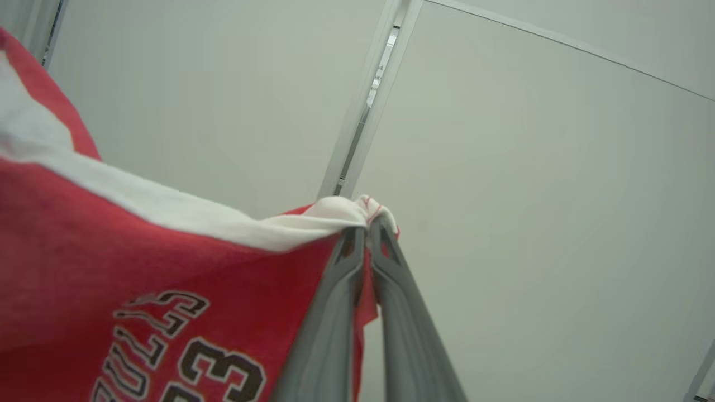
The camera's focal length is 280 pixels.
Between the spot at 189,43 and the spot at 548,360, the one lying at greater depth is the spot at 189,43.
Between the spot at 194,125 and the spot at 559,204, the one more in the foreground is the spot at 559,204.
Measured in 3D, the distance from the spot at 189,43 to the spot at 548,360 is 124.9 cm.
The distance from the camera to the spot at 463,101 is 66.5 cm.
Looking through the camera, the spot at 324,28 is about 70.3 cm away.
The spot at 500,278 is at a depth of 66.2 cm.
